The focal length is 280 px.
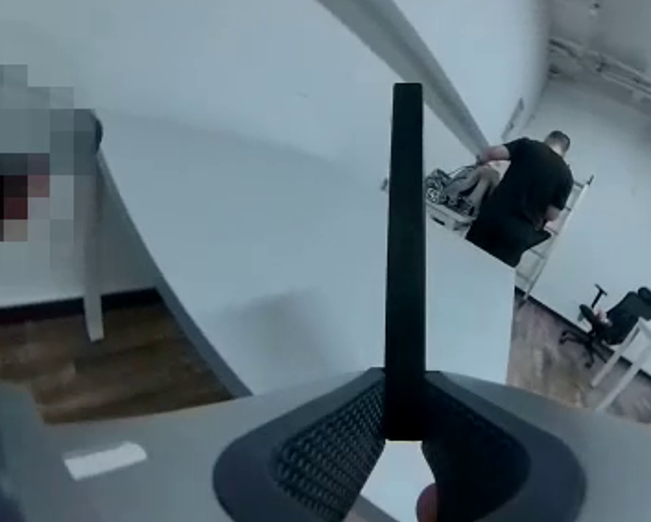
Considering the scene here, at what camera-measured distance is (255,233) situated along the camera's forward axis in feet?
1.326

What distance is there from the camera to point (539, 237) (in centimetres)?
201.7

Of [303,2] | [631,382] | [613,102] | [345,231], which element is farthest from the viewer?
[613,102]

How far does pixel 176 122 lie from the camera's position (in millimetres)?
794

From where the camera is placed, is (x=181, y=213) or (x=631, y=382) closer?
(x=181, y=213)

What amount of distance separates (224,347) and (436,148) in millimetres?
2206

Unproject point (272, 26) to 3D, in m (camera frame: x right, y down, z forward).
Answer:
(-0.229, -0.765, 0.790)

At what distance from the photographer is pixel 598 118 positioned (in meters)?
2.092

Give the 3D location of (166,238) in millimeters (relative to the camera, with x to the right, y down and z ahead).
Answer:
(-177, -22, 310)

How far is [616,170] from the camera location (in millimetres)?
2039

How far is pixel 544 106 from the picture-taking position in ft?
8.297

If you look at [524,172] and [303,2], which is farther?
[524,172]

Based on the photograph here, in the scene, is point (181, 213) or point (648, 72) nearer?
point (181, 213)

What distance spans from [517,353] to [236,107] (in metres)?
2.259

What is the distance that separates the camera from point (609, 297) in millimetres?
2251

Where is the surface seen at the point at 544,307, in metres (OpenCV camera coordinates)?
(2.748, 0.659, 2.835)

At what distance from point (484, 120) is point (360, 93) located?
139.2 centimetres

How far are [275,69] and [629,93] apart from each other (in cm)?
399.5

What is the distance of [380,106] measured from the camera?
1.334 m

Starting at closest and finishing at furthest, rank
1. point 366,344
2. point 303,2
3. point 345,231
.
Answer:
point 366,344
point 345,231
point 303,2

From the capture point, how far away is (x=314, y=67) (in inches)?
38.67

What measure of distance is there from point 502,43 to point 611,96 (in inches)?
90.80

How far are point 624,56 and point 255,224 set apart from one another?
12.717 ft
